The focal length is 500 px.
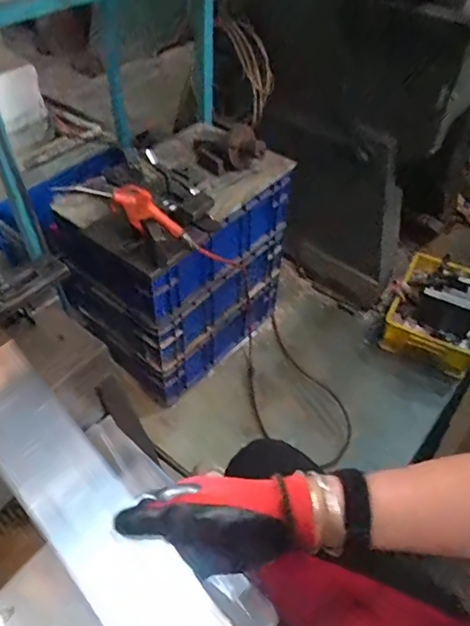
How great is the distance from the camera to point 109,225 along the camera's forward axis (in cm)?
93.2

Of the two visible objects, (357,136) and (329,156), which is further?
(329,156)

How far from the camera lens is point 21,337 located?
2.050ft

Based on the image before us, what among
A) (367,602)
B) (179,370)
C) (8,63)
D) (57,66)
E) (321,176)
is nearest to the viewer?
(367,602)

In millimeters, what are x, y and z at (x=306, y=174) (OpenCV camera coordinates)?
(204, -395, 1422)

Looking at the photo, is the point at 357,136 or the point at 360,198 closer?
the point at 357,136

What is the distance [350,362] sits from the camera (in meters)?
1.444

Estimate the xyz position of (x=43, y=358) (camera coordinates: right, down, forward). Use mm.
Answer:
(-243, 58, 630)

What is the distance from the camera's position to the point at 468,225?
1679 millimetres

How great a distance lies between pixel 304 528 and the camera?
0.370 m

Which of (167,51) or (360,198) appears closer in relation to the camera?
(360,198)

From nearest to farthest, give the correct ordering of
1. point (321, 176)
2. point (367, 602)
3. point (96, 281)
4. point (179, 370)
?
point (367, 602) < point (96, 281) < point (179, 370) < point (321, 176)

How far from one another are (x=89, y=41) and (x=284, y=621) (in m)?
2.141

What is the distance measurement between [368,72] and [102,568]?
1109 mm

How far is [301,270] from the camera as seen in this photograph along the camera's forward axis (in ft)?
5.182

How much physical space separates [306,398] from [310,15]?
933 millimetres

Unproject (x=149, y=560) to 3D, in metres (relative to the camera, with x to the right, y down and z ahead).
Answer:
(-0.063, 0.183, 0.366)

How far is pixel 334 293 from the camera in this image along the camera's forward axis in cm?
158.6

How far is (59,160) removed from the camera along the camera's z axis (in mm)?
2056

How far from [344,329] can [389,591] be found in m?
1.016

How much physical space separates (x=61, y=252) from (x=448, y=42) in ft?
2.740

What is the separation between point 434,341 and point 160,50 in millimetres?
1674

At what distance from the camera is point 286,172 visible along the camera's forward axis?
3.701 ft
